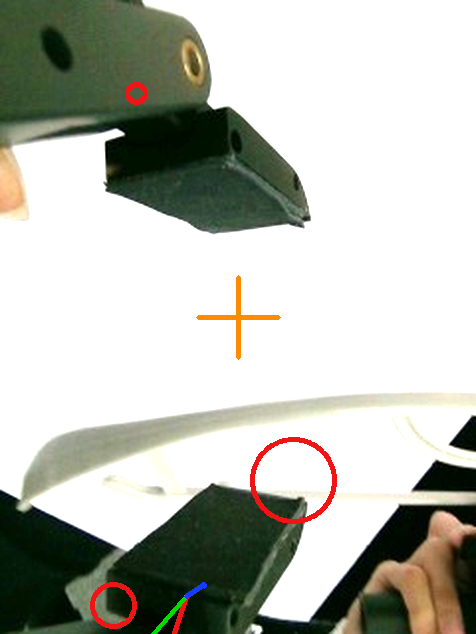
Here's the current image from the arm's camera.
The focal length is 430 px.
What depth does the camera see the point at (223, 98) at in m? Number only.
0.255
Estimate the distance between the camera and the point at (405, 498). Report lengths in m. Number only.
0.483
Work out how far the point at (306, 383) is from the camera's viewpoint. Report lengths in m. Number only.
0.360
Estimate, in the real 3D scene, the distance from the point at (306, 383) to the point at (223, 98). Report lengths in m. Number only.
0.221
